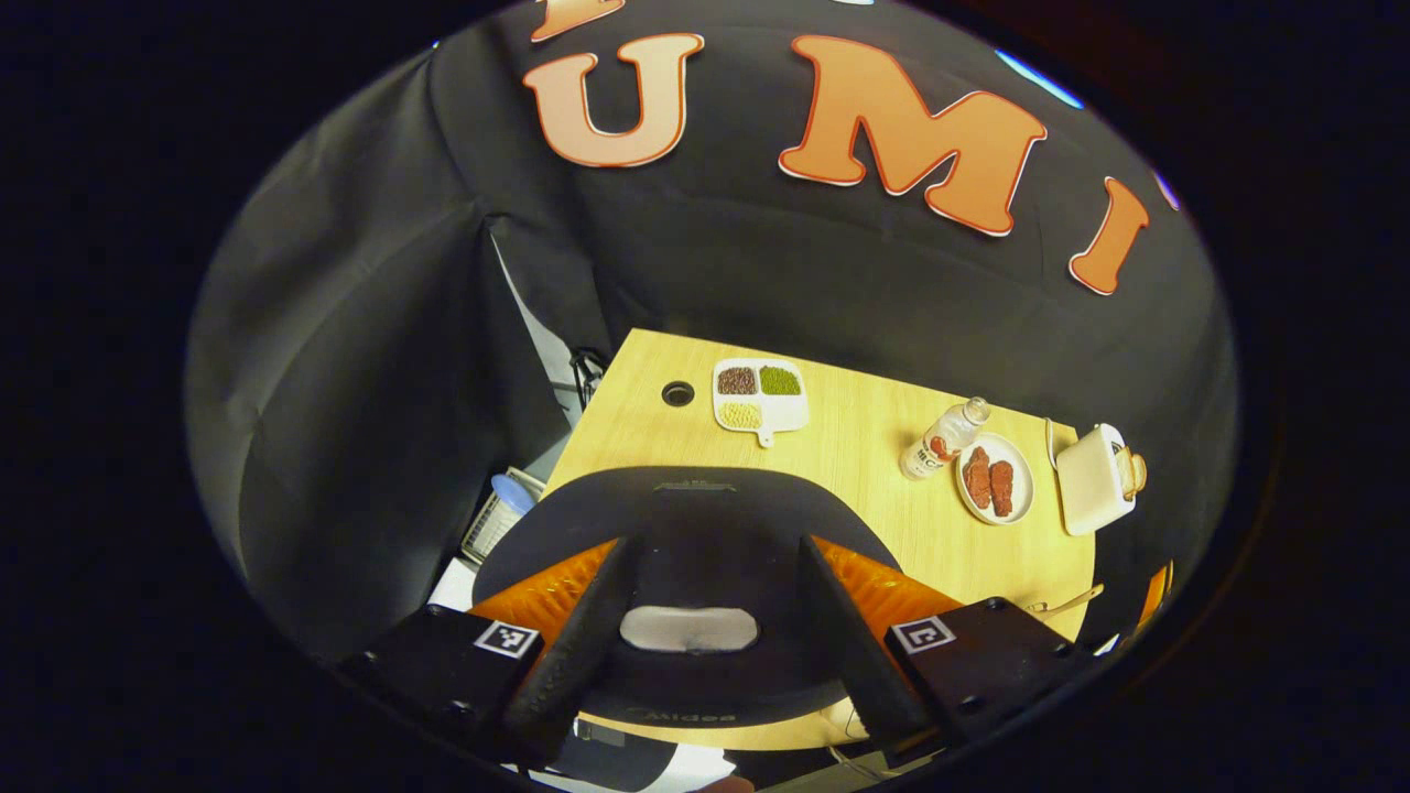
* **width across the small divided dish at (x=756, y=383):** 0.163 m.
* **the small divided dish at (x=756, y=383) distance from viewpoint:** 0.620 m.
